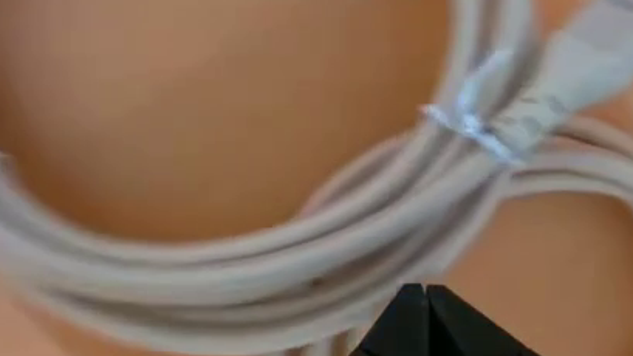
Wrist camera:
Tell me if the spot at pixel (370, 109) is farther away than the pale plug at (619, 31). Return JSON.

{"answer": true}

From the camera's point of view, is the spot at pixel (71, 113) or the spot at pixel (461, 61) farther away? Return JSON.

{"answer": "spot at pixel (71, 113)"}

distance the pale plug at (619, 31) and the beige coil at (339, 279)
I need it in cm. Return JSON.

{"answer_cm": 7.7}

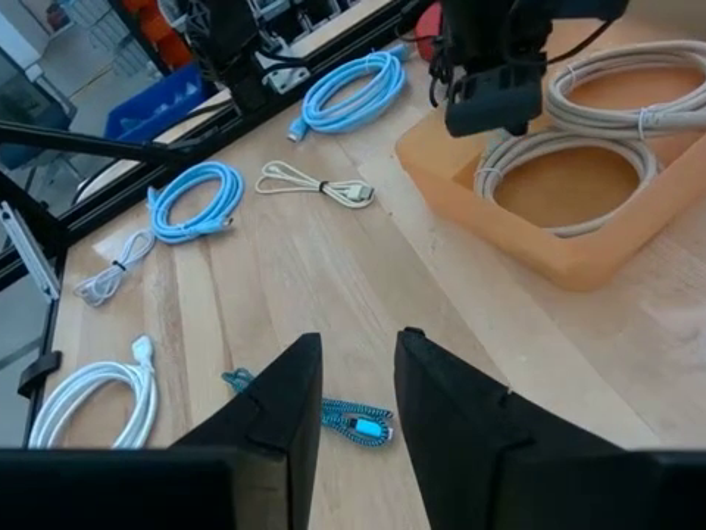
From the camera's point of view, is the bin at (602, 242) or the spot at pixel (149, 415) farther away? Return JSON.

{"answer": "spot at pixel (149, 415)"}

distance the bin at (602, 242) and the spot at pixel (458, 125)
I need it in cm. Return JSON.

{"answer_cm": 11.2}

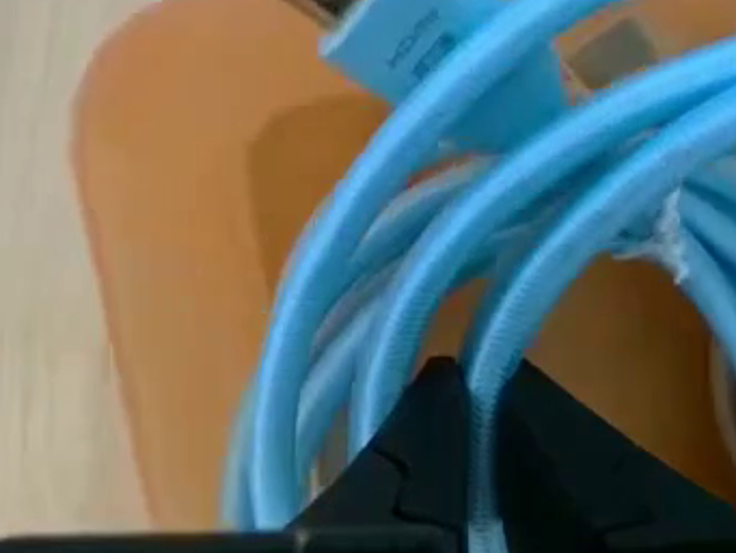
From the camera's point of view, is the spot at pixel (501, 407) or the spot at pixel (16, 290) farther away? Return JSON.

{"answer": "spot at pixel (16, 290)"}

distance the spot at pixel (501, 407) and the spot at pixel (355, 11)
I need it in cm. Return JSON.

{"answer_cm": 5.7}

